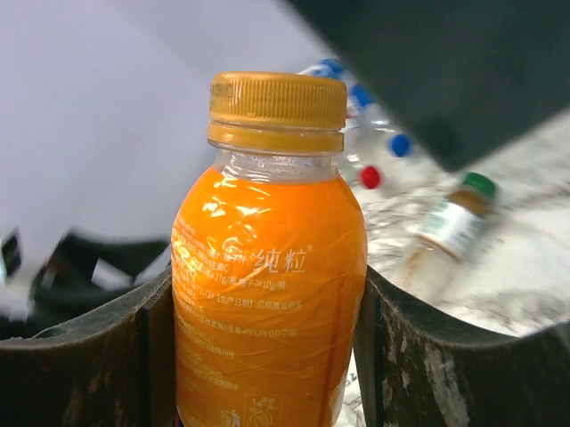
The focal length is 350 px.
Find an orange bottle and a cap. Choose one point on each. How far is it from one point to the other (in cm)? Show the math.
Orange bottle: pixel (270, 236), depth ~ 8.5 cm
Cap: pixel (272, 111), depth ~ 8.4 cm
Gap across the image ~ 3.0 cm
Depth gap = 8.5 - 8.4 = 0.1 cm
Straight-line distance = sqrt(gap across the image**2 + depth gap**2) = sqrt(3.0**2 + 0.1**2) = 3.0 cm
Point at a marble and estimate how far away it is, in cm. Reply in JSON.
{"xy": [509, 289], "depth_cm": 34.7}
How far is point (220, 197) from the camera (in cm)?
9.0
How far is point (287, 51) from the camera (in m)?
0.839
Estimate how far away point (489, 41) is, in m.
0.305
